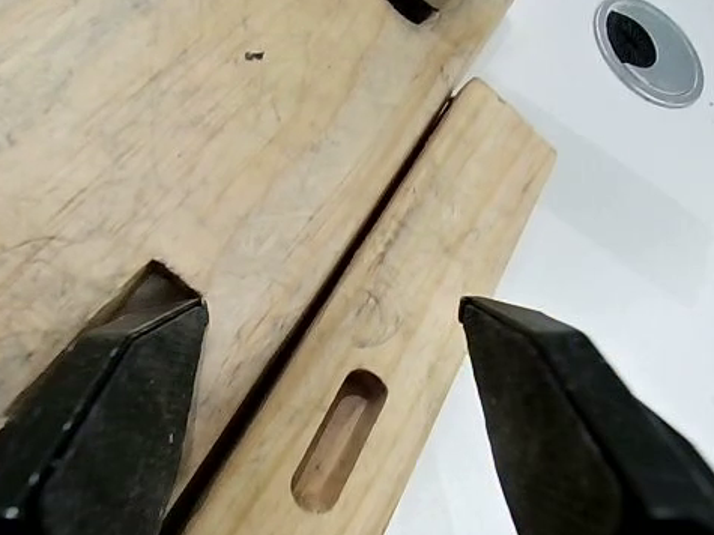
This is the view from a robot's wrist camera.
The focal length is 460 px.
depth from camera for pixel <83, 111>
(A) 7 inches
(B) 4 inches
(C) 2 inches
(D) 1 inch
(B) 4 inches
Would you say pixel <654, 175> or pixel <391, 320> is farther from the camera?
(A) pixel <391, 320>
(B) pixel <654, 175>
(B) pixel <654, 175>
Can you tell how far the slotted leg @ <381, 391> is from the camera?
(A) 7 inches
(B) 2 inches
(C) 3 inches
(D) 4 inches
(D) 4 inches
